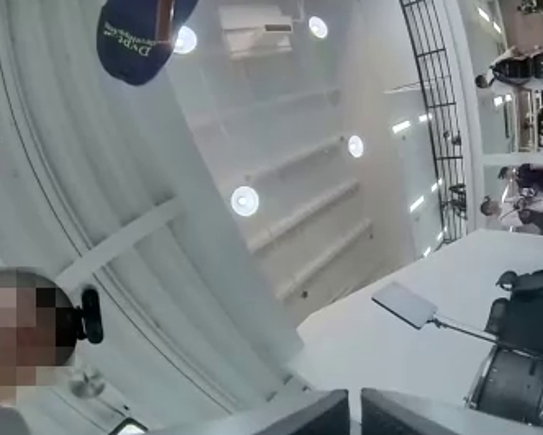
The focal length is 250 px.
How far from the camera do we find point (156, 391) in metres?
1.587

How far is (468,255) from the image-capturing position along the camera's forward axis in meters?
3.086

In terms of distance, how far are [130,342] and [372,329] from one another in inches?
85.32

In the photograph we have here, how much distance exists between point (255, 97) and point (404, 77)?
137.64 inches

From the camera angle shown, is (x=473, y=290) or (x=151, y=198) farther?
(x=473, y=290)

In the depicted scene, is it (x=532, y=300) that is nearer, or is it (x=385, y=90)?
(x=532, y=300)

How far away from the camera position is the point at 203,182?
1.609 m

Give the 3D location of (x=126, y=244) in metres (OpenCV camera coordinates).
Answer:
(-0.827, 0.123, 1.408)

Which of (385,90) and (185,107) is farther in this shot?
(385,90)

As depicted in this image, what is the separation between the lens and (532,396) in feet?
2.264

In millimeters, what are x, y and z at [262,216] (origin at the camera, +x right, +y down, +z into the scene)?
(-200, -20, 5657)

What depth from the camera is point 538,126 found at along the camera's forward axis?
345.7 centimetres

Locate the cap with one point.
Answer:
[134, 26]

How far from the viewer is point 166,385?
64.32 inches

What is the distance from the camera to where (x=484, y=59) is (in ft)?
12.904

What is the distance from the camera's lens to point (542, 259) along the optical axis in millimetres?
2176

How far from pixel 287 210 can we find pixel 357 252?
9.187ft

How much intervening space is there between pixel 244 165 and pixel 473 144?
5.003m
